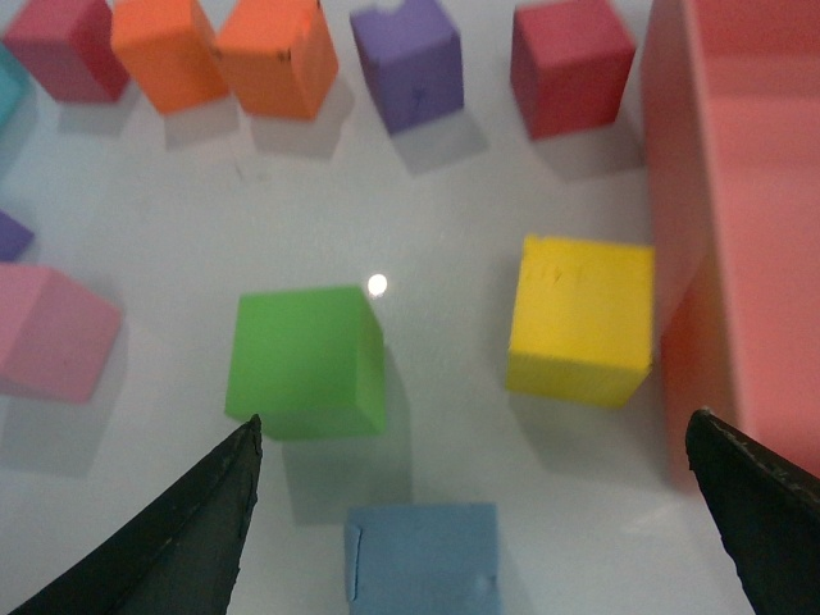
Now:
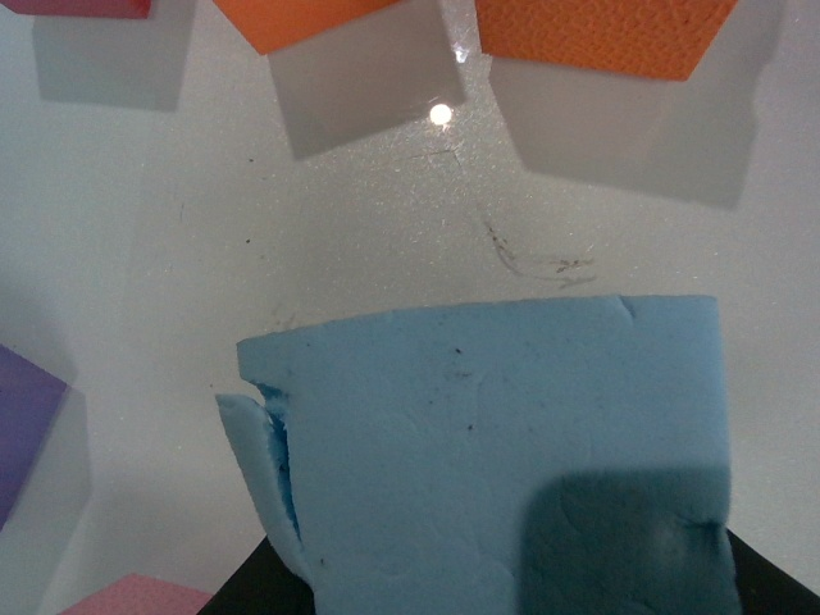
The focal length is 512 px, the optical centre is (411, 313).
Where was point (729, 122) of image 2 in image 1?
[330, 138]
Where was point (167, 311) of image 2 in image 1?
[93, 209]
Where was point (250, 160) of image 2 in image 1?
[147, 154]
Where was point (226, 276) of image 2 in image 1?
[124, 195]
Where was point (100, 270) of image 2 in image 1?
[65, 196]
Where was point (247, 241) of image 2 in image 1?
[138, 182]
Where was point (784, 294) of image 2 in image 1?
[341, 189]
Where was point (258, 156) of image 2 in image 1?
[150, 152]
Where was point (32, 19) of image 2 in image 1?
[62, 106]
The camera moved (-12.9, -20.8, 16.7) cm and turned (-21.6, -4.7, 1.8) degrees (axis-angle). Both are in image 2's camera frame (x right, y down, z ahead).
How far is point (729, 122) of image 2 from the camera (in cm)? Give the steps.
Match in image 1: (330, 138)
Lens distortion: small
Corrected for the turn = (330, 138) rotated by (21.6, 4.7, -1.8) degrees = (349, -117)
Parallax in x = 349 - 729 = -380 px
Pixels from centre = 349 - 411 = -62 px
Depth = (focal length * move right - pixels from centre * move ahead) / parallax = (512 * (-12.9) - (-62) * 16.7) / (-380) = (-6604.8 - (-1035.4)) / (-380) = -5569.4 / (-380) = 14.7 cm
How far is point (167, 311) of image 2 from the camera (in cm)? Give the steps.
Match in image 1: (93, 209)
Lens distortion: small
Corrected for the turn = (93, 209) rotated by (21.6, 4.7, -1.8) degrees = (98, 3)
Parallax in y = 3 - 311 = -308 px
Pixels from centre = 3 - 313 = -310 px
Depth = (focal length * move down - pixels from centre * move ahead) / parallax = (512 * (-20.8) - (-310) * 16.7) / (-308) = (-10649.6 - (-5177)) / (-308) = -5472.6 / (-308) = 17.8 cm
